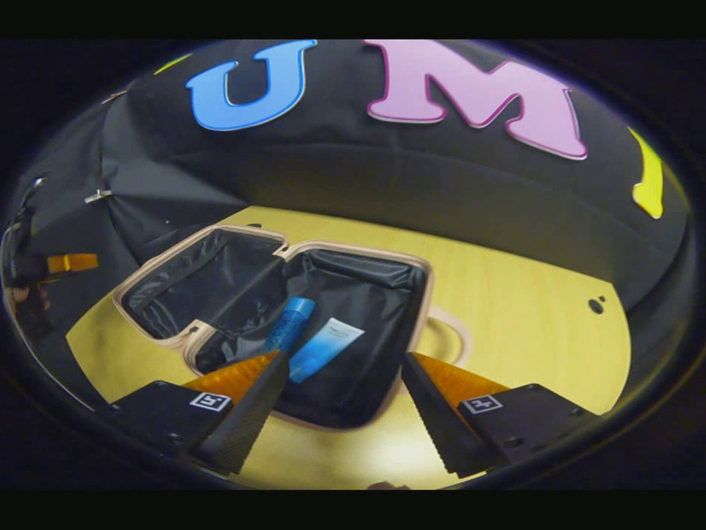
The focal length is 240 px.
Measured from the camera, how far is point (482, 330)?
1.035 feet

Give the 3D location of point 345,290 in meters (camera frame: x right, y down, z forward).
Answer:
(-0.012, 0.045, 0.361)

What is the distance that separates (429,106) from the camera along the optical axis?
0.28m

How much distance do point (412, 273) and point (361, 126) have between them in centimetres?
29.6

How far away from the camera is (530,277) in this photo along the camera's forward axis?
40.8cm

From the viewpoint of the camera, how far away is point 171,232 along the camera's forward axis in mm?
638

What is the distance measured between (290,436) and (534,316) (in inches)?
17.39

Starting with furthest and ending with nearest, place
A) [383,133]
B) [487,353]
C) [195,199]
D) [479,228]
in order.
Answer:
[195,199] → [479,228] → [383,133] → [487,353]

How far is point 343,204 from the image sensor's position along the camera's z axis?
1.693ft

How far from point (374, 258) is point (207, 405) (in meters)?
0.31

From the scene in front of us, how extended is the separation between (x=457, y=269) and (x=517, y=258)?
0.19m

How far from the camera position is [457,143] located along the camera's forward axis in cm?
31.3

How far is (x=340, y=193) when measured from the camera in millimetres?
490

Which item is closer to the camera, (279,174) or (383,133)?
(383,133)

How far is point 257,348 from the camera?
0.905 ft

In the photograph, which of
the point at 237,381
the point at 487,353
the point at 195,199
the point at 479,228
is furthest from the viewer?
the point at 195,199

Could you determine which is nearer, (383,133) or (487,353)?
(487,353)

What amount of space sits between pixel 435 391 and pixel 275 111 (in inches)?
20.42

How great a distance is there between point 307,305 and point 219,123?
484mm

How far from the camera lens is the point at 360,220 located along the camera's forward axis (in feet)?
1.79

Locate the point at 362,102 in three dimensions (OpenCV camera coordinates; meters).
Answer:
(0.019, -0.306, 0.303)

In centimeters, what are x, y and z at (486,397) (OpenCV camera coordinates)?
(5.6, 6.1, 7.1)

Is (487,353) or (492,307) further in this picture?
(492,307)
